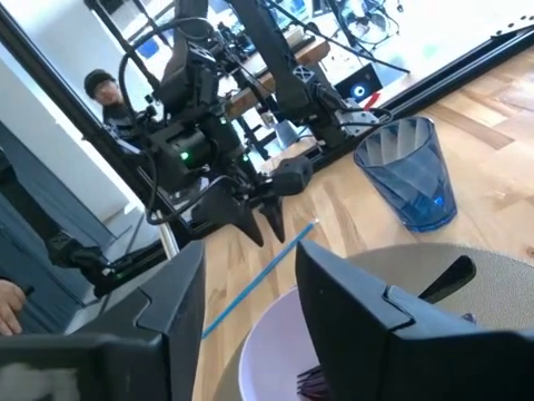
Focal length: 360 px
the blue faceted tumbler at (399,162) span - 131 mm
